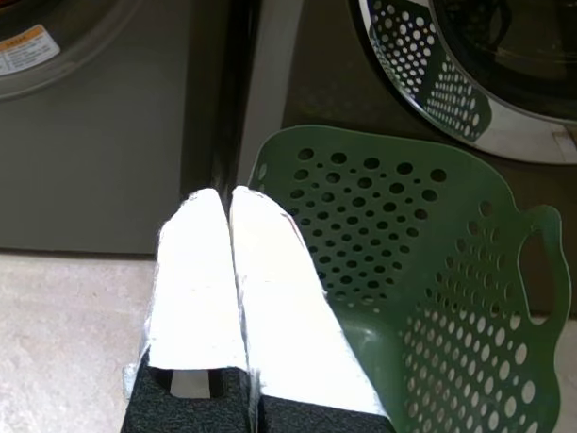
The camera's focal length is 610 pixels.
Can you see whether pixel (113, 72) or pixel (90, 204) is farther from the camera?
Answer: pixel (90, 204)
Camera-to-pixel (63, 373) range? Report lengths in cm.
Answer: 76.2cm
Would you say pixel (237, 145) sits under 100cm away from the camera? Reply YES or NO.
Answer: YES
